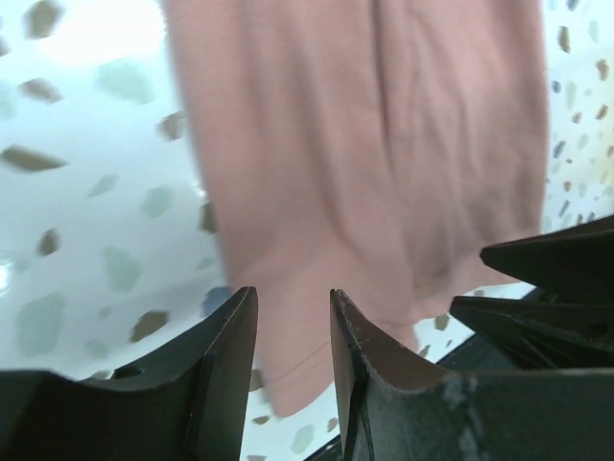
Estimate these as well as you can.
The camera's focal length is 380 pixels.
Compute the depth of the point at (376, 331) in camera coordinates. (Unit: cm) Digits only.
9.8

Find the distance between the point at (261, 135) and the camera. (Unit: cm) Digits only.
16.8

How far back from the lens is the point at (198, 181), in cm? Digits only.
16.3

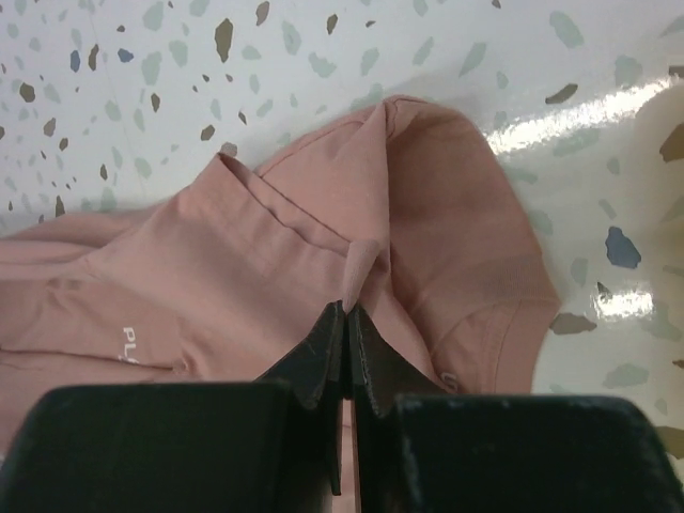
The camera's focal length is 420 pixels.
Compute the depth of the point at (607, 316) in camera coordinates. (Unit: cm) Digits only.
20.5

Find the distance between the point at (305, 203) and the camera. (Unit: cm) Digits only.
24.8

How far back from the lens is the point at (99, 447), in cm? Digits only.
3.1

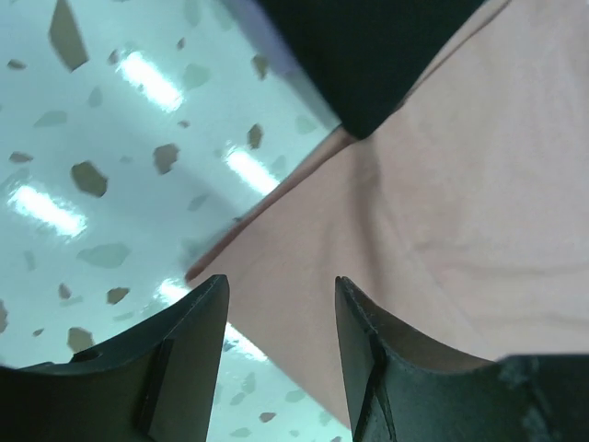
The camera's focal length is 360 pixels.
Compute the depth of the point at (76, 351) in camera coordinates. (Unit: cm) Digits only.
19.8

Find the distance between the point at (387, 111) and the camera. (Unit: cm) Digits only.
20.0

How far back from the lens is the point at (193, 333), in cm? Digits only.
9.6

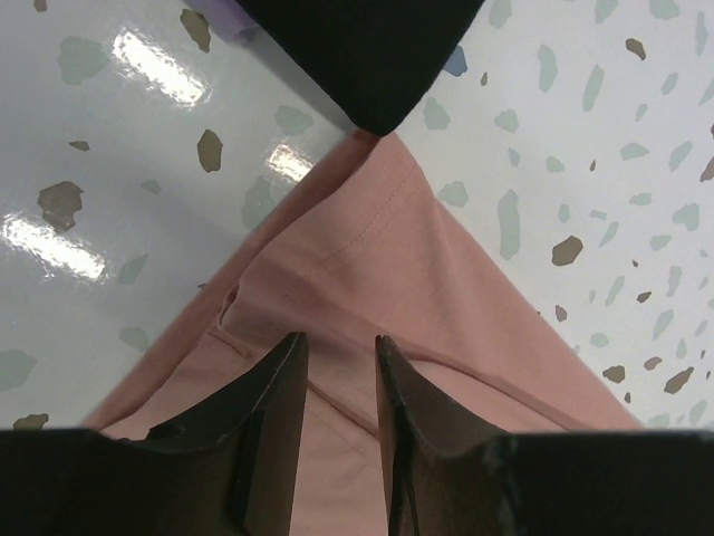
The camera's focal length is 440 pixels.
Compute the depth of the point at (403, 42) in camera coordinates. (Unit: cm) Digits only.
13.2

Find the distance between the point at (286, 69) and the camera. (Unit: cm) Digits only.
15.0

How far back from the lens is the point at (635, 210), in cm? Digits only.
22.1

